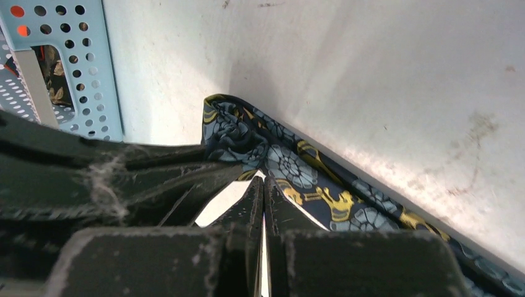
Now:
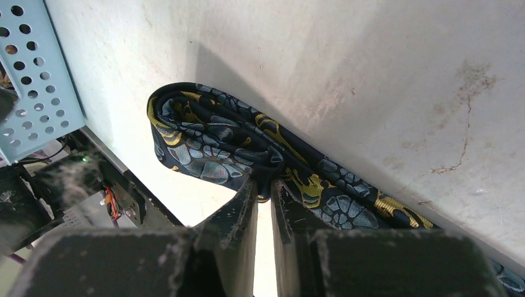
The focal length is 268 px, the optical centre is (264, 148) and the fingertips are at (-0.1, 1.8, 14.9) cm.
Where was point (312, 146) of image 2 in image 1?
[346, 169]
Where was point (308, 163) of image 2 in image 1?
[341, 182]
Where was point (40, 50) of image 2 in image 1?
[92, 46]
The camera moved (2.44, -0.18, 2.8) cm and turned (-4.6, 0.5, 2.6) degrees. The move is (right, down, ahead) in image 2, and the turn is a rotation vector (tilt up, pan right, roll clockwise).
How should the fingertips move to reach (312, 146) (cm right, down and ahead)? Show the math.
In image 1: (346, 169)
Lens distortion: small
Corrected for the turn = (346, 169) rotated by (4.6, -0.5, -2.6) degrees = (344, 144)
Disparity in x = 344 - 312 = 32 px
Pixels from centre = 344 - 264 = 80 px
Depth = (focal length * move right - pixels from centre * move ahead) / disparity = (268 * 2.44 - 80 * 2.8) / 32 = (653.92 - 224) / 32 = 429.92 / 32 = 13.4 cm
Right of the camera = (x - centre x) * depth / focal length = (312 - 264) * 13.4 / 268 = 2.4 cm
Down from the camera = (y - centre y) * depth / focal length = (146 - 148) * 13.4 / 268 = -0.1 cm
From the fingertips = (right, down, depth) - fingertips = (2.4, -0.1, 13.4) - (-0.1, 1.8, 14.9) = (2.5, -1.9, -1.5) cm
Would closing now pinch that exact spot? no
